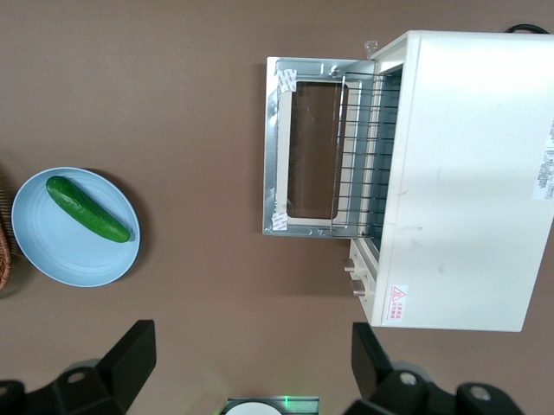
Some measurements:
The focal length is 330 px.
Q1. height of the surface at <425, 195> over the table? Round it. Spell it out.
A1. Eight inches

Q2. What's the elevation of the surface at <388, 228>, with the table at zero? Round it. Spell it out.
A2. Eight inches

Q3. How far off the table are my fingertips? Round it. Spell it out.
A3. Eighteen inches

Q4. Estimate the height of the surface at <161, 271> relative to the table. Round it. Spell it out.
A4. Zero inches

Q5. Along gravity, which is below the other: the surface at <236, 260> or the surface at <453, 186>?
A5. The surface at <236, 260>

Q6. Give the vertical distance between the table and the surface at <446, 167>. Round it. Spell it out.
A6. Eight inches

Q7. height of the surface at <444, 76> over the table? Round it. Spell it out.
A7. Eight inches

